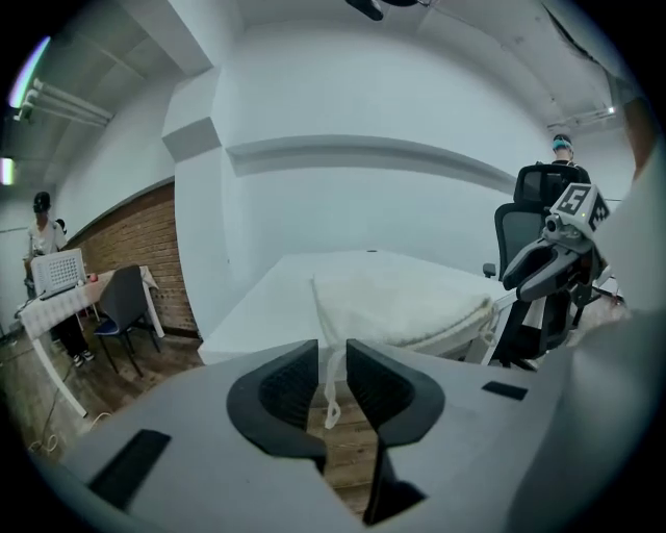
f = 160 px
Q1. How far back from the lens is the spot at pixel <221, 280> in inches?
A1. 35.3

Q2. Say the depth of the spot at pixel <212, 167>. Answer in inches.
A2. 29.6

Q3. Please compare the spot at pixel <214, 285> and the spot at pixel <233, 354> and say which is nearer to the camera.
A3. spot at pixel <233, 354>

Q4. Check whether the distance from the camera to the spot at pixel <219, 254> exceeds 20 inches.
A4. yep

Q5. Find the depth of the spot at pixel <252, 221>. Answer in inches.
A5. 40.1

